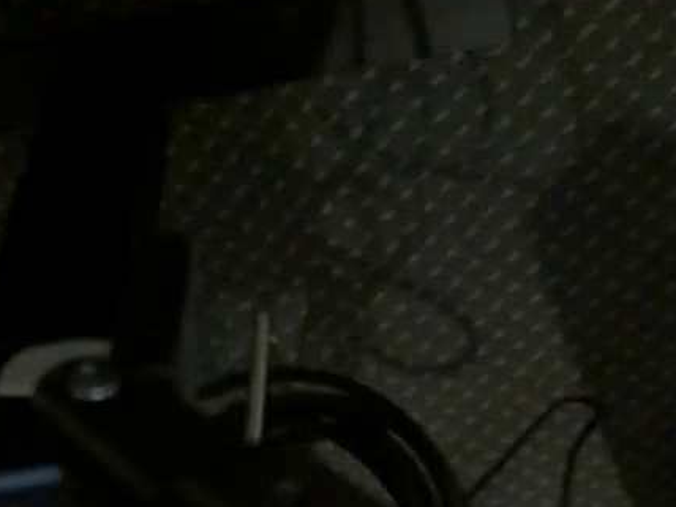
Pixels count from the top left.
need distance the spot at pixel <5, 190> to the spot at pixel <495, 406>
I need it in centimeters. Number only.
54.4
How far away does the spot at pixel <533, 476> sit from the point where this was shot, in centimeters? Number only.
128.0
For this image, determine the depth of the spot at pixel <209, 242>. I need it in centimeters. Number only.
108.9
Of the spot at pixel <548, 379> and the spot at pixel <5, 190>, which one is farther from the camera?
spot at pixel <548, 379>
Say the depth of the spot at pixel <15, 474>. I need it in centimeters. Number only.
11.1
